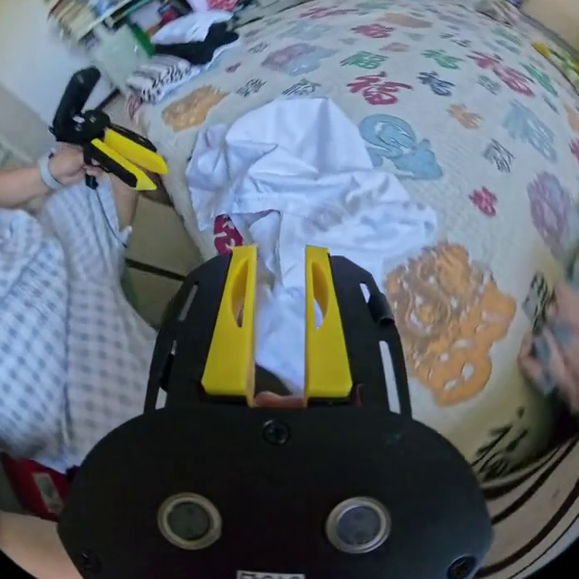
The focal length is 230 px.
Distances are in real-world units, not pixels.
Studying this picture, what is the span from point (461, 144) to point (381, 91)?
19.4 centimetres

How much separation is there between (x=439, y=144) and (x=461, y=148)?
0.142 ft

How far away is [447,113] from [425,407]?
50.1 centimetres

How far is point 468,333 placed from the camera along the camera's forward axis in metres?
0.261

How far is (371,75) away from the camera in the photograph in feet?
1.144

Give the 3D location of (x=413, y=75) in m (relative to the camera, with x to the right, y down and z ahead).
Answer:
(0.285, -0.454, 0.327)

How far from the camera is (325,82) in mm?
368

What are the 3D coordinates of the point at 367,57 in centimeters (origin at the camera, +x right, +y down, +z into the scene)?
(20.0, -54.8, 36.3)

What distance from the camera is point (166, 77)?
0.445 m

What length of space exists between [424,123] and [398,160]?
0.369 ft

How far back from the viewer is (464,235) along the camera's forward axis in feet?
0.903

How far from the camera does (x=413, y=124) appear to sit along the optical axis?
1.019 feet

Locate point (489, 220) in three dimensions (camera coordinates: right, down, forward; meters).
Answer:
(0.303, -0.090, 0.265)

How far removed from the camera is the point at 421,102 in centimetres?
31.3

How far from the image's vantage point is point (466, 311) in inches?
10.47

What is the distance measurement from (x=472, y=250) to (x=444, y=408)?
0.220m

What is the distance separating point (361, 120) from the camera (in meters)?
0.333
